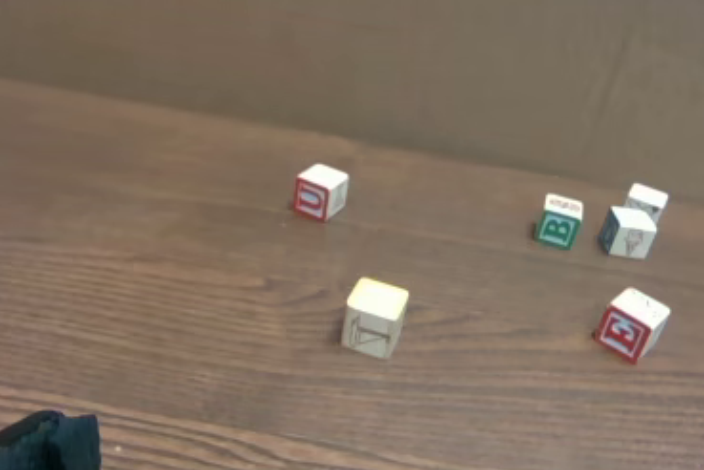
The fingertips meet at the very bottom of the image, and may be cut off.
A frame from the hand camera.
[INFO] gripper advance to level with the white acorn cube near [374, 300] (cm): 23
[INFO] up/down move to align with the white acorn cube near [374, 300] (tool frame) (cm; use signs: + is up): -12
